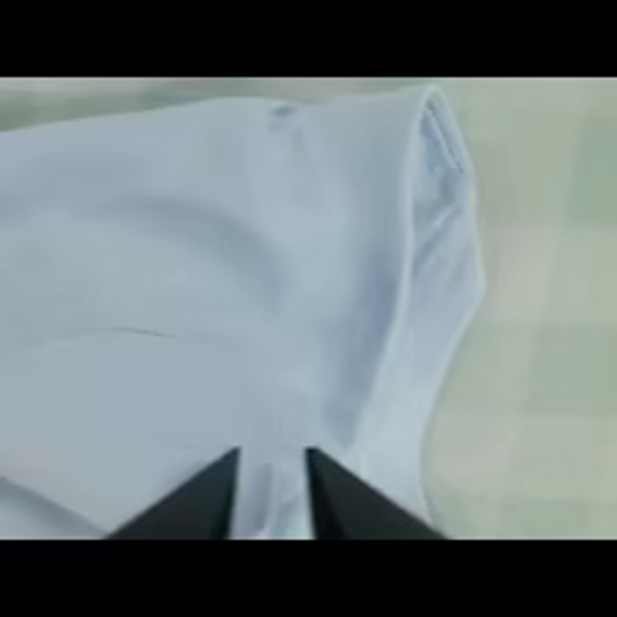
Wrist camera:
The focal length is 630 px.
Q: Quick one: point 552,466 nearer the lens than point 128,95? Answer yes or no.
A: No
Q: I need to know: is point 271,403 over 120 mm from the camera? Answer yes or no.
A: Yes
Q: What distance separates point 117,392 from the camera, in mm? No need to be exact. Number only.
A: 270
Q: How far back from the lens is point 406,488, in mm? No need to be exact. Number only.
A: 284
Q: Does the camera see point 538,461 from a shorter distance than point 276,152? Answer yes or no.
A: No
Q: Next, the distance between point 128,95 and point 538,461. Give it in mm. No need to be exact. Number only.
A: 226
